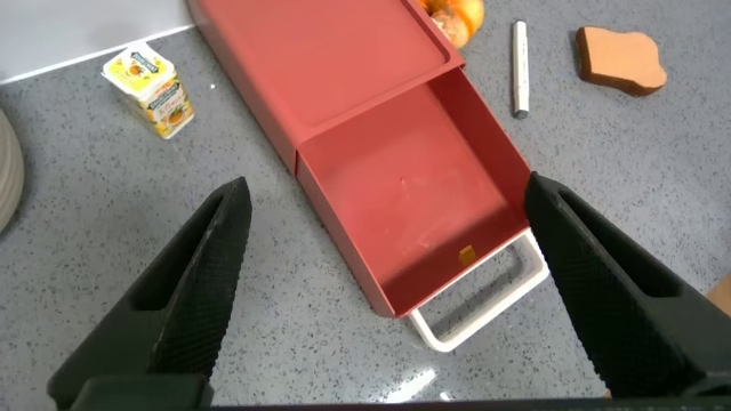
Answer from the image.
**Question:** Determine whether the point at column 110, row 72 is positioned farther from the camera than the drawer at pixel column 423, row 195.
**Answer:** nope

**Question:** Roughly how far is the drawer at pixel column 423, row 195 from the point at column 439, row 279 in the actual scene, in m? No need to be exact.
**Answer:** The distance is about 0.09 m.

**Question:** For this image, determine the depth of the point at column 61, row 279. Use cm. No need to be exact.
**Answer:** I'd say 31 cm.

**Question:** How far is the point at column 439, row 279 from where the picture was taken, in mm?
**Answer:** It's roughly 368 mm from the lens.

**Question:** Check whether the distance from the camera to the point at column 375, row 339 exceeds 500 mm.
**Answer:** nope

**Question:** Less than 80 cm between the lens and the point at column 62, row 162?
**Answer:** yep

